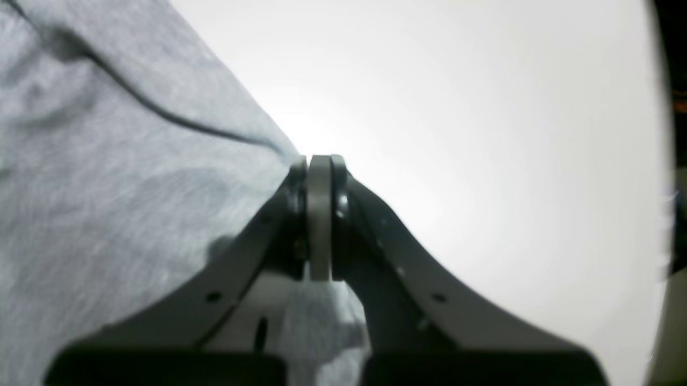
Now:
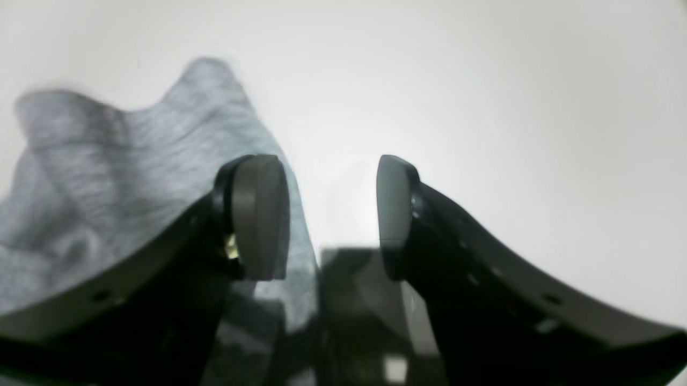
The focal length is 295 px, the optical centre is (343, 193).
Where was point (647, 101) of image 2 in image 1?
[445, 103]
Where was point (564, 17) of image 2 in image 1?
[411, 46]
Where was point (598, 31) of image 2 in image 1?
[427, 59]
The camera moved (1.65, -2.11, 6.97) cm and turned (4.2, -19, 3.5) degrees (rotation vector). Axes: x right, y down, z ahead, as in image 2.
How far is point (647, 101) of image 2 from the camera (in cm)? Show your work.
In image 1: (445, 103)
Lens distortion: small
Corrected for the turn = (445, 103) rotated by (-4.2, 19, -3.5) degrees = (563, 101)
Shift in x = 563 - 647 = -84 px
Pixels from centre = 563 - 343 = 220 px
Depth = (focal length * move right - pixels from centre * move ahead) / shift = (295 * 1.65 - 220 * 6.97) / (-84) = (486.75 - 1533.4) / (-84) = -1046.65 / (-84) = 12.5 cm
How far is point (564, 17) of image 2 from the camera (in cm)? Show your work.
In image 1: (411, 46)
Lens distortion: small
Corrected for the turn = (411, 46) rotated by (-4.2, 19, -3.5) degrees = (512, 47)
Shift in x = 512 - 564 = -52 px
Pixels from centre = 512 - 343 = 169 px
Depth = (focal length * move right - pixels from centre * move ahead) / shift = (295 * 1.65 - 169 * 6.97) / (-52) = (486.75 - 1177.93) / (-52) = -691.18 / (-52) = 13.3 cm
